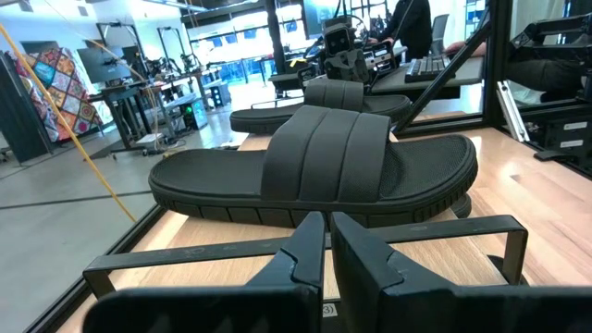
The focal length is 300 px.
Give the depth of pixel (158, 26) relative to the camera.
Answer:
484.5 cm
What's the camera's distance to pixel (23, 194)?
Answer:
353.7 cm
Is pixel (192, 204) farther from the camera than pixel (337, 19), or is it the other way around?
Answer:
pixel (337, 19)
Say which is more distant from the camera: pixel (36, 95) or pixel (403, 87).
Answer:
pixel (36, 95)
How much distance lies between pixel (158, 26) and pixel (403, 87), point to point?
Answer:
510.4 cm
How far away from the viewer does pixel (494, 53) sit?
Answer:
63.9 cm
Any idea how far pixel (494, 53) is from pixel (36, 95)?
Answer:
630.1 cm
